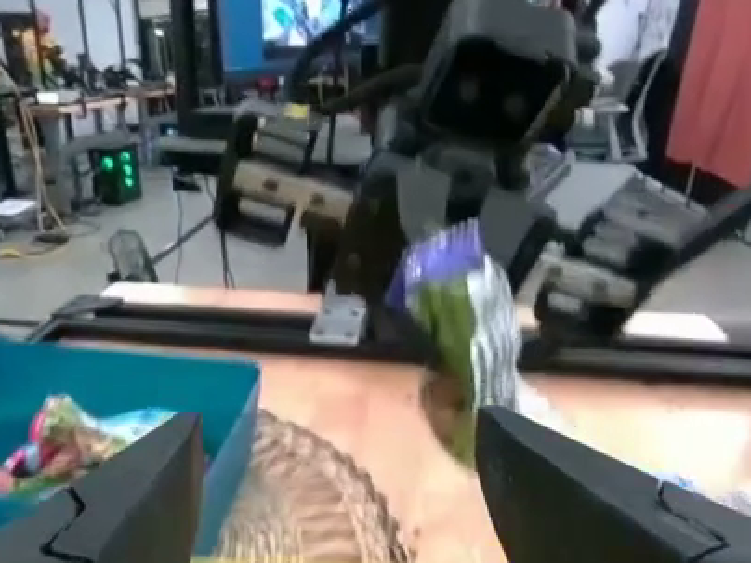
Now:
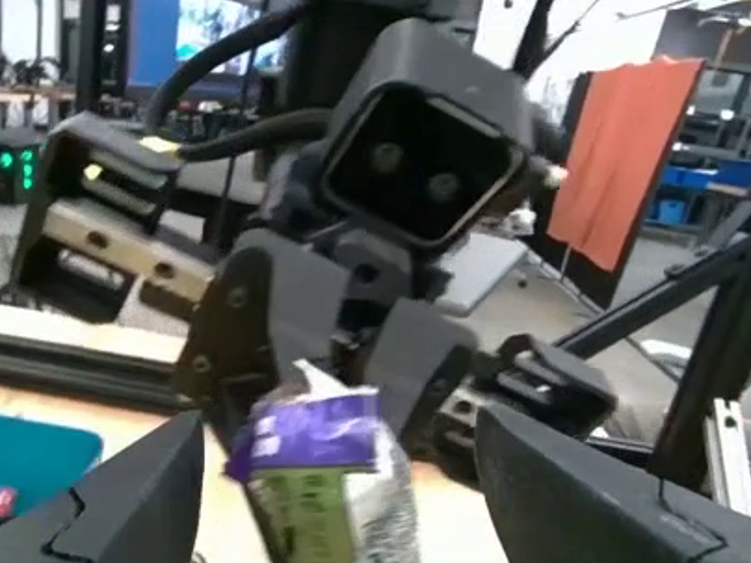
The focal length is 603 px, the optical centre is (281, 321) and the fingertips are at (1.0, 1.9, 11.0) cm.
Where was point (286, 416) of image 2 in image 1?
[425, 254]
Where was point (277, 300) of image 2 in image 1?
[402, 203]
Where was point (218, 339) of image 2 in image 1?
[363, 239]
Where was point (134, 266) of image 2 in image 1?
[296, 199]
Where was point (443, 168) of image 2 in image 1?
[512, 90]
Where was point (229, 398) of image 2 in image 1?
[377, 283]
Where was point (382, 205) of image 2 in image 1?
[468, 125]
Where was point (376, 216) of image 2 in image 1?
[465, 134]
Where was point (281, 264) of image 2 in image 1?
[401, 178]
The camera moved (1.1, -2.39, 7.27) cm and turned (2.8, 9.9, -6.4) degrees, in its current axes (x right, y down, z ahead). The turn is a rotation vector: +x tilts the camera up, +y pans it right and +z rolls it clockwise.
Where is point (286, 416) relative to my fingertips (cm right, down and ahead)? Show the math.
In image 1: (425, 254)
Lens distortion: small
Corrected for the turn = (425, 254) rotated by (-2.8, -9.9, 6.4) degrees = (323, 295)
Disparity in y = 295 - 416 = -121 px
Pixels from centre = 295 - 321 = -26 px
Depth = (focal length * move down - pixels from centre * move ahead) / disparity = (603 * (-2.39) - (-26) * 7.27) / (-121) = (-1441.17 - (-189.02)) / (-121) = -1252.15 / (-121) = 10.3 cm
Right of the camera = (x - centre x) * depth / focal length = (286 - 281) * 10.3 / 603 = 0.1 cm
Down from the camera = (y - centre y) * depth / focal length = (416 - 321) * 10.3 / 603 = 1.6 cm
Offset = (right, down, depth) - fingertips = (0.1, 1.6, 10.3) - (1.0, 1.9, 11.0) = (-0.9, -0.3, -0.7) cm
Between the fingers? yes
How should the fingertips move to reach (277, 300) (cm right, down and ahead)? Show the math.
In image 1: (402, 203)
Lens distortion: small
Corrected for the turn = (402, 203) rotated by (-2.8, -9.9, 6.4) degrees = (306, 244)
Disparity in y = 244 - 300 = -56 px
Pixels from centre = 244 - 321 = -77 px
Depth = (focal length * move down - pixels from centre * move ahead) / disparity = (603 * (-2.39) - (-77) * 7.27) / (-56) = (-1441.17 - (-559.79)) / (-56) = -881.38 / (-56) = 15.7 cm
Right of the camera = (x - centre x) * depth / focal length = (277 - 281) * 15.7 / 603 = -0.1 cm
Down from the camera = (y - centre y) * depth / focal length = (300 - 321) * 15.7 / 603 = -0.5 cm
Offset = (right, down, depth) - fingertips = (-0.1, -0.5, 15.7) - (1.0, 1.9, 11.0) = (-1.1, -2.4, 4.7) cm
Between the fingers? no
